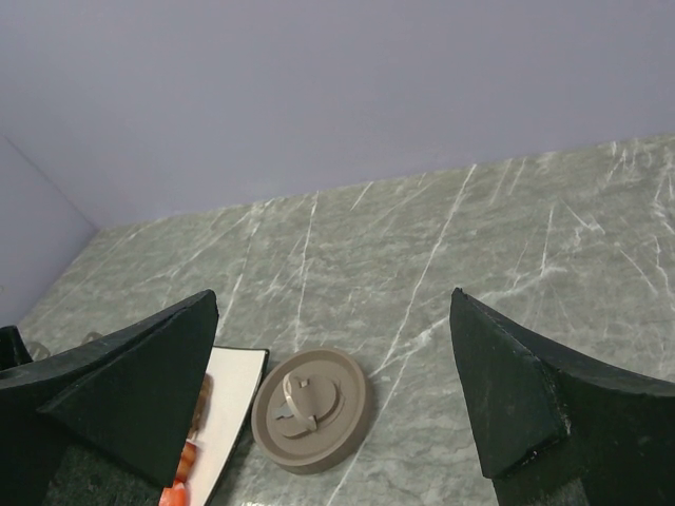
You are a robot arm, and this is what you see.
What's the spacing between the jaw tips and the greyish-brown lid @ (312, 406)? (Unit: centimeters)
26.0
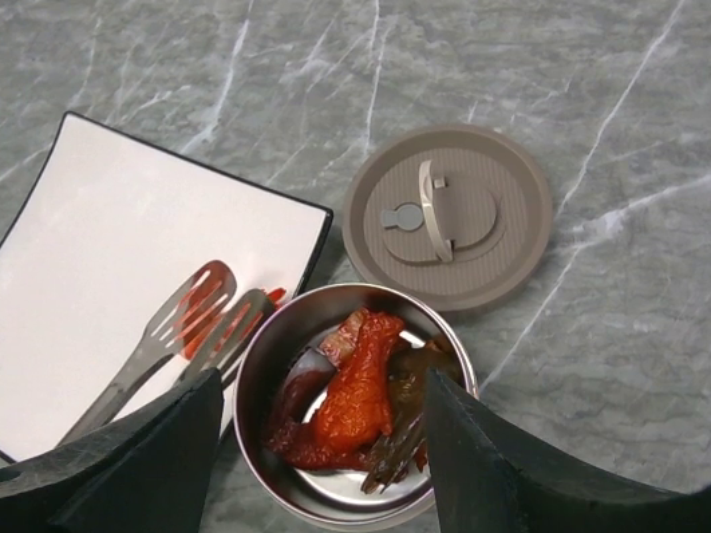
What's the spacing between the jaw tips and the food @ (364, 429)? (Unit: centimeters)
9.3
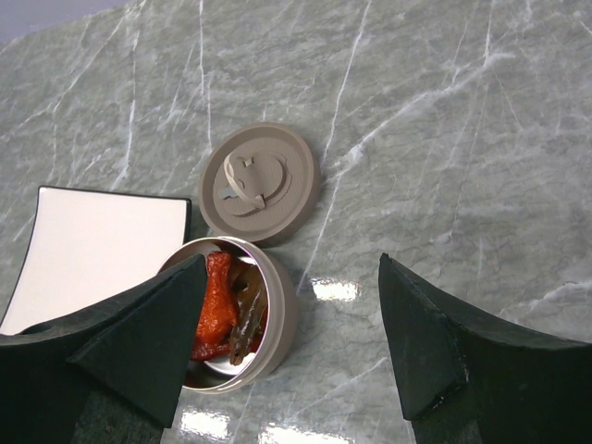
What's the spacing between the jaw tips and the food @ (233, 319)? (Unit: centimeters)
13.5
